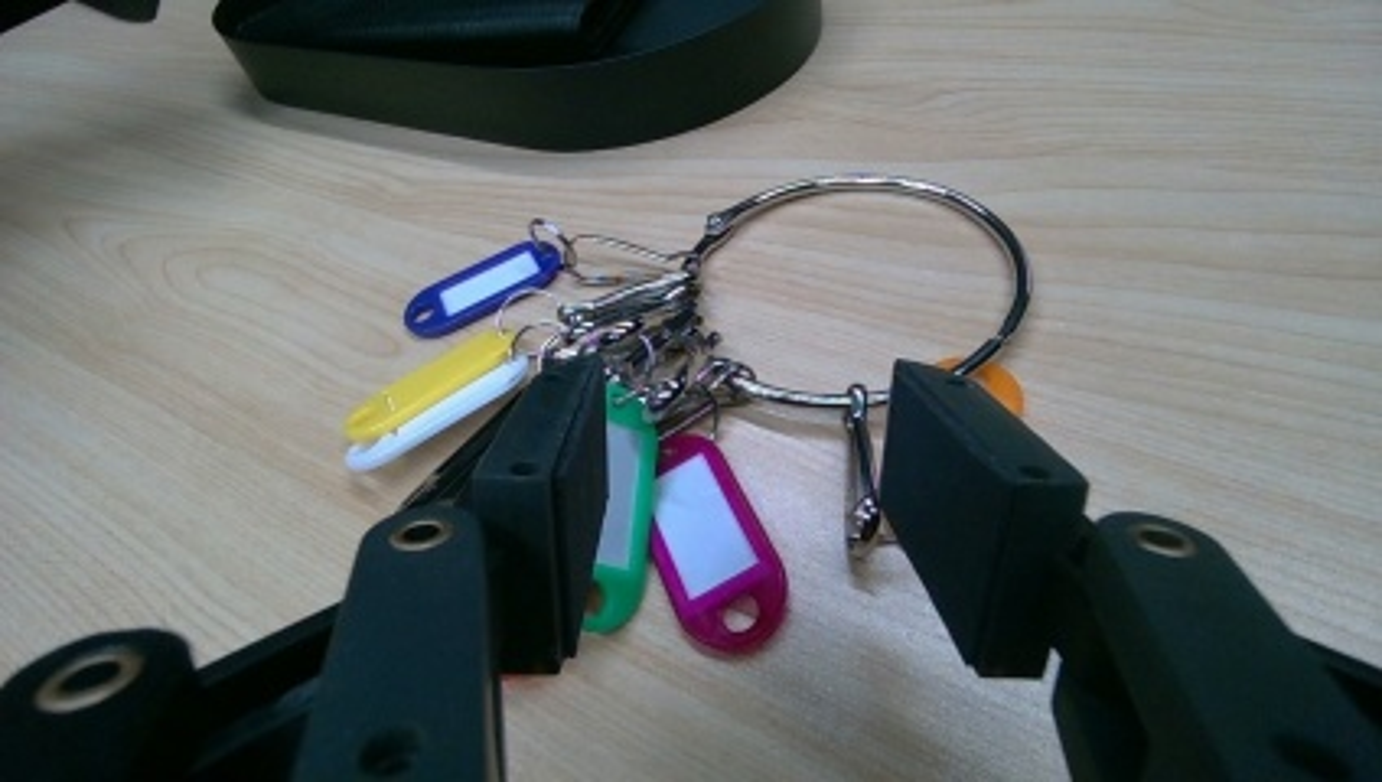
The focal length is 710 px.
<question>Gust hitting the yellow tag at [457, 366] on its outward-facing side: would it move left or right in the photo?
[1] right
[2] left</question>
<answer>1</answer>
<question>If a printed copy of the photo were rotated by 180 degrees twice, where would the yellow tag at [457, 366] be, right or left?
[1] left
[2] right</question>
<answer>1</answer>
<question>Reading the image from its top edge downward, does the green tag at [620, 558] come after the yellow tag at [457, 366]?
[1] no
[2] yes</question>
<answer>2</answer>
